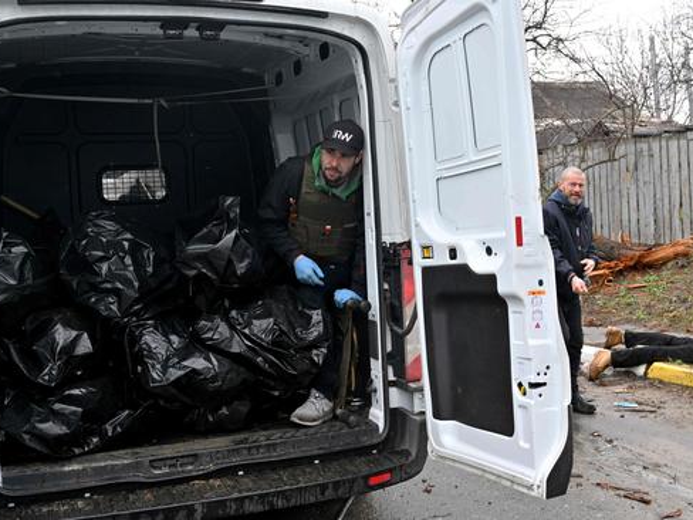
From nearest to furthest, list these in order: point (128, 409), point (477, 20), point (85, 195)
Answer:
point (477, 20)
point (128, 409)
point (85, 195)

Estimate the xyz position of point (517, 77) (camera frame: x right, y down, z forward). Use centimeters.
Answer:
(62, -66, 293)

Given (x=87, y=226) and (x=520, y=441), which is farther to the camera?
(x=87, y=226)

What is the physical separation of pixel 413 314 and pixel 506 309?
2.00ft

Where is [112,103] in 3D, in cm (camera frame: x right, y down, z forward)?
(-161, -108, 563)

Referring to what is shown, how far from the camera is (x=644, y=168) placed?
12.9 metres

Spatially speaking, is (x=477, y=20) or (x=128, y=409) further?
(x=128, y=409)

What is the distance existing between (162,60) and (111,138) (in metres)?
0.82

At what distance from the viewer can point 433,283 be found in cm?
350

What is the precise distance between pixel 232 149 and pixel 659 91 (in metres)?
18.8

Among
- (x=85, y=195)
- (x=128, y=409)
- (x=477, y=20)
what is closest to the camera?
(x=477, y=20)

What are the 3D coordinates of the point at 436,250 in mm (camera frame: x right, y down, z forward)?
(384, -39, 3445)

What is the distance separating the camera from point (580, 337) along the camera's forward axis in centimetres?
585

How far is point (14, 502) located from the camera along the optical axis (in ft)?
10.1

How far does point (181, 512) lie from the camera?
3.13m

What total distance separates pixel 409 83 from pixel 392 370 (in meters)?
1.30

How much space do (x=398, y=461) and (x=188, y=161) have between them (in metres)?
3.12

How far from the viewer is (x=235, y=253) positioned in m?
4.13

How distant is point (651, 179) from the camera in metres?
12.7

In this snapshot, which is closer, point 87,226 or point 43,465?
point 43,465

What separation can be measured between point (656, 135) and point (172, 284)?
422 inches

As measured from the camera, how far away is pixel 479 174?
3.21 m

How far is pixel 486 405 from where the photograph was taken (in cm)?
330
